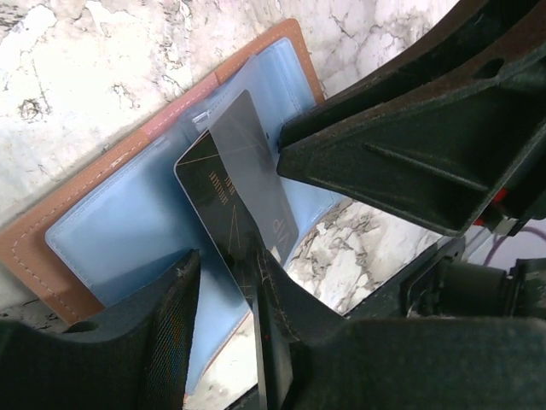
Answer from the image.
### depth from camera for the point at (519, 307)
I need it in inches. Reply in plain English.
The distance between the lens and the point at (519, 307) is 13.9 in.

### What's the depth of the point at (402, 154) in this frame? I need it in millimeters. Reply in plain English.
The point at (402, 154) has a depth from the camera of 150 mm.

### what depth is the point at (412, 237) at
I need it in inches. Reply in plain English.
The point at (412, 237) appears at a camera distance of 14.4 in.

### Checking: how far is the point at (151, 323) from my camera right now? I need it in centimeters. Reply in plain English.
From the lens, the point at (151, 323) is about 7.4 cm away.

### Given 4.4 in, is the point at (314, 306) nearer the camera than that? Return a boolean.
true

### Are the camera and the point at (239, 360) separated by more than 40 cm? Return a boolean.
false

